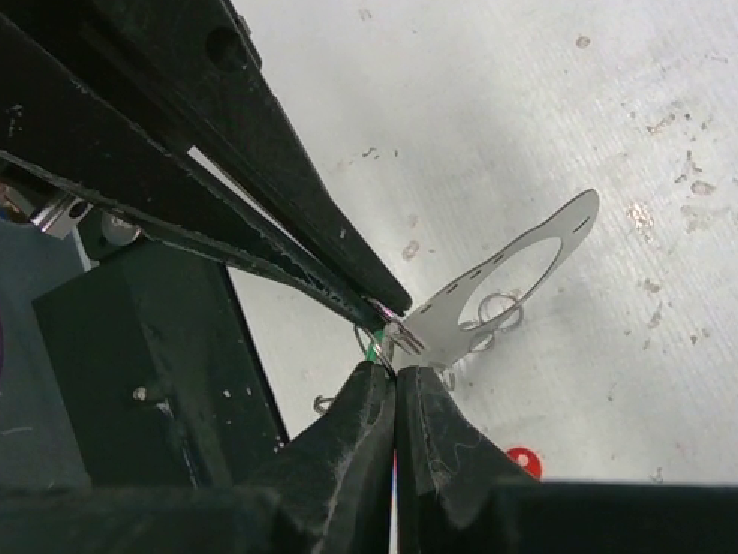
Distance between the spot at pixel (104, 193) and the spot at pixel (635, 169) please
a. 14 cm
b. 28 cm
b.
Is the spot at pixel (623, 333) less than 64 cm from the camera?
a. No
b. Yes
b.
Tell me by how much the spot at pixel (123, 343) is farther from the camera than the spot at pixel (635, 169).
a. 34 cm
b. 8 cm
c. 17 cm
b.
Can you tell if the spot at pixel (466, 96) is more than 20 cm away from the camera?
a. No
b. Yes
b.
